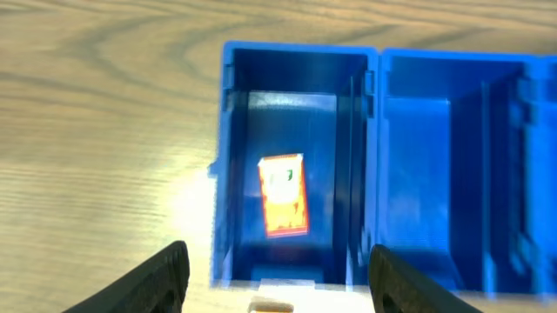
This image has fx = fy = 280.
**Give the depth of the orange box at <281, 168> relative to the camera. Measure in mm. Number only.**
211

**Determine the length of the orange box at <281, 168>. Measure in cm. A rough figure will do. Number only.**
6

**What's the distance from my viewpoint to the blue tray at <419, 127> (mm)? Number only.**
246

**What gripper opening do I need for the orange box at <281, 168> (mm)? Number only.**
32

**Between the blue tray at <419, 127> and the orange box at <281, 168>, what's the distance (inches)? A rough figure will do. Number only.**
5

